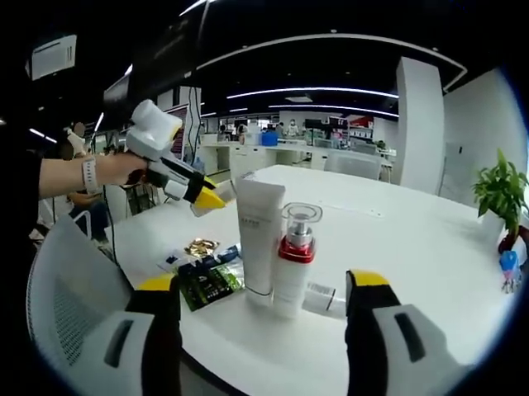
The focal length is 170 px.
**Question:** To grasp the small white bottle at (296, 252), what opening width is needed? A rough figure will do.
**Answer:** ~34 millimetres.

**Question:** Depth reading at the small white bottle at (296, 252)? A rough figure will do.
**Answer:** ~160 millimetres.

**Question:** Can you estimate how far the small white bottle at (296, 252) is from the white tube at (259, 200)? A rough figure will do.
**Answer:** ~63 millimetres.

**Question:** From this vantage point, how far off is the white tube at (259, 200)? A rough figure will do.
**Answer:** ~174 millimetres.

